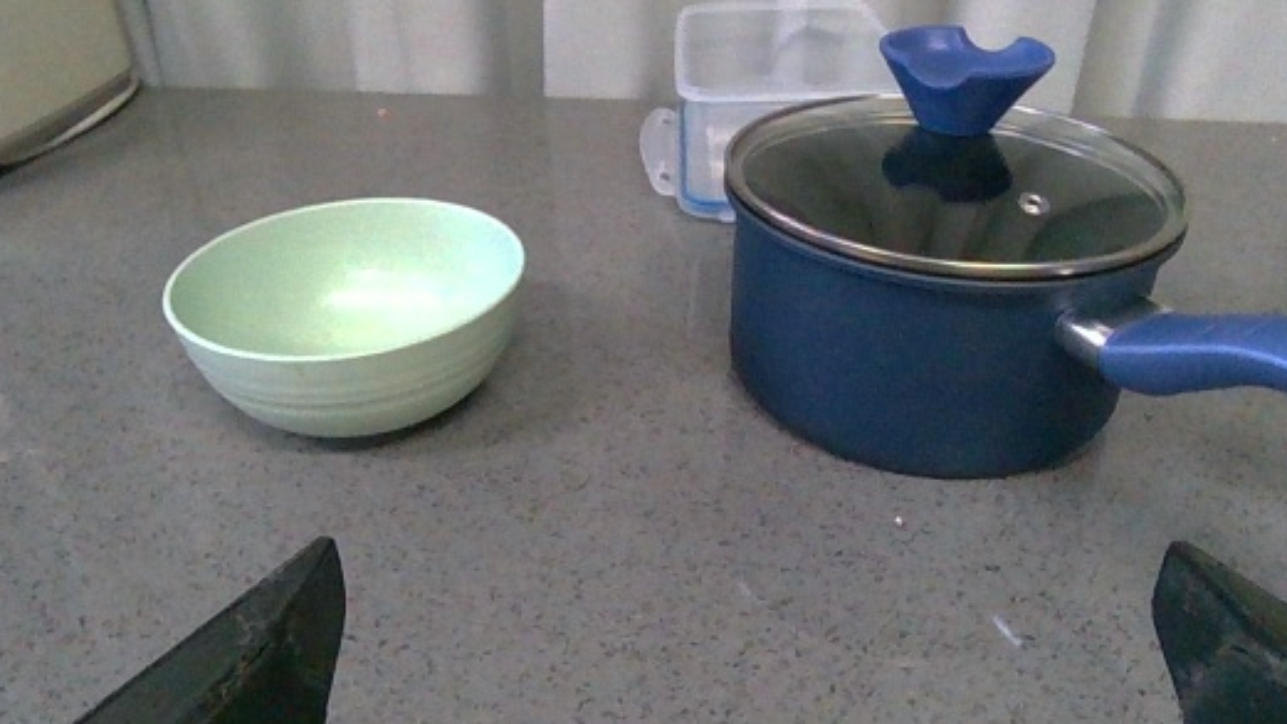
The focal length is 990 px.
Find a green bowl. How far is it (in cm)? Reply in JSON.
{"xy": [339, 319], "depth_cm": 42.4}
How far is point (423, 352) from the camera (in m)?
0.33
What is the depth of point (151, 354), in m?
0.42
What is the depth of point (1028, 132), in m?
0.39
